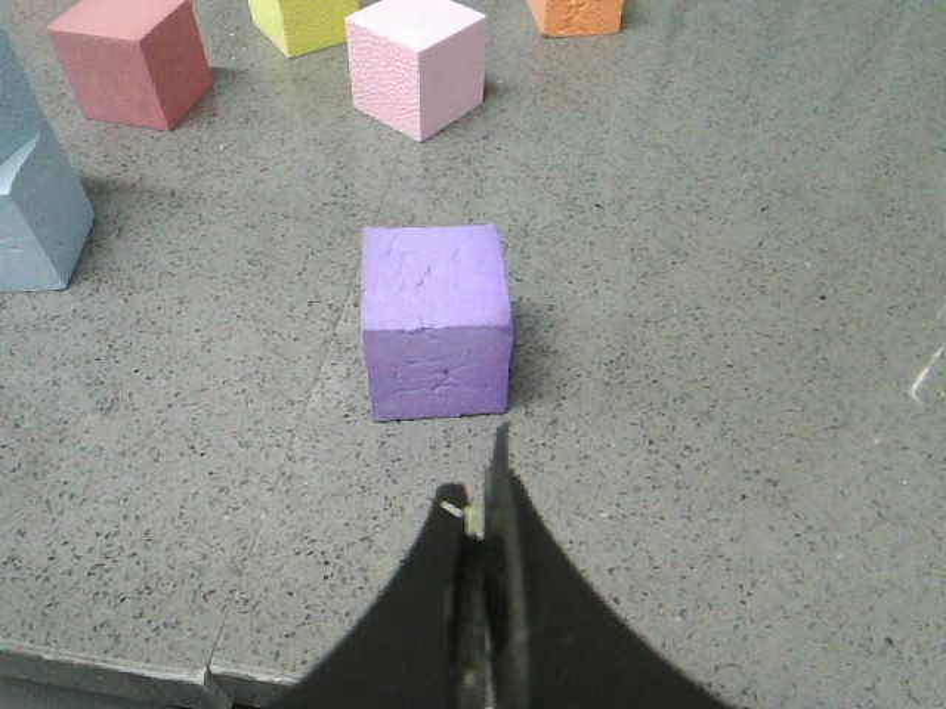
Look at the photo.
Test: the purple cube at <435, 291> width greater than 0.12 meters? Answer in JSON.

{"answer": false}

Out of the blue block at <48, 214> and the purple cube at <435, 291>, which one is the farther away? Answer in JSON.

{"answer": "blue block"}

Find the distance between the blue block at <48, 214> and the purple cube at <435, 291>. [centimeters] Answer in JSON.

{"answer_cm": 20.7}

